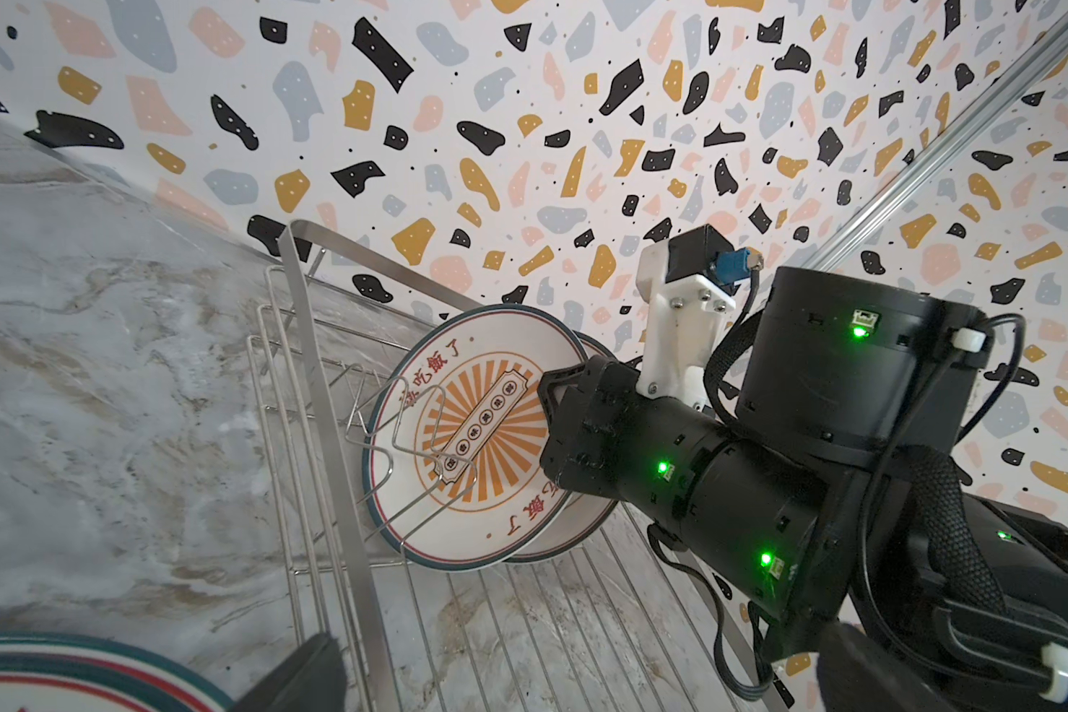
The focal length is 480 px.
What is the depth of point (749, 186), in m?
0.688
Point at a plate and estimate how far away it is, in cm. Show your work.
Pixel: (461, 492)
Edge pixels: (452, 570), (487, 307)
Size in the image = √((487 - 452)² + (570 - 307)²) = 265 px
Real size ≈ 17.8 cm
Distance from the camera = focal length × real size / size in the image = 480 × 17.8 / 265 = 32.2 cm
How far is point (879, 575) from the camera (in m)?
0.177
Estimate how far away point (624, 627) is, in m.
0.474
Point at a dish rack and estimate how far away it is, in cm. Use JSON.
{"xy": [533, 675], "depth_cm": 36.3}
